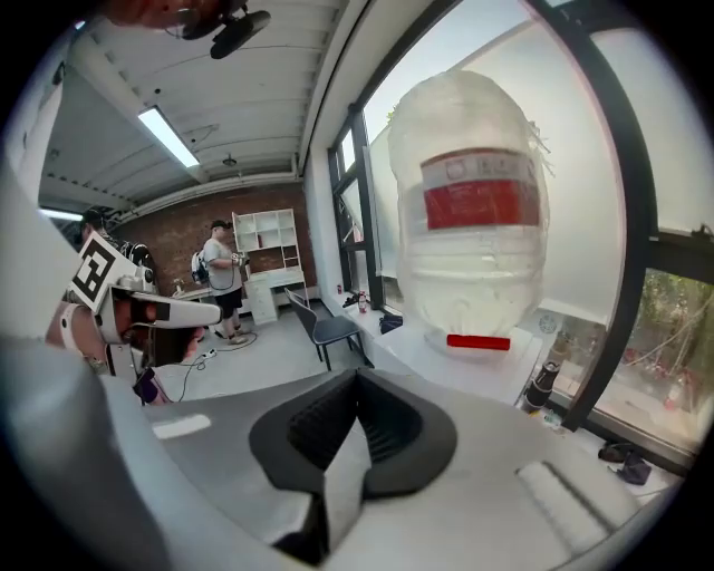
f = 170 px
Could you figure out which of the spot at (314, 323) and the spot at (290, 367) is farther away? spot at (290, 367)
For my depth test, please say which of the spot at (357, 155) and the spot at (340, 251) is the farther object. spot at (340, 251)
i need the depth for the spot at (272, 257)
(in metres) Digits only. 3.15
Hey, which is nearer the camera, the spot at (321, 161) or the spot at (383, 259)? spot at (383, 259)
Please determine how far apart the spot at (321, 161) and the spot at (340, 251) are. (in metres) Digits only. 1.46
Based on this photo, what's the distance between the spot at (383, 259) and the spot at (357, 155)? (in metres) Digits only. 1.09
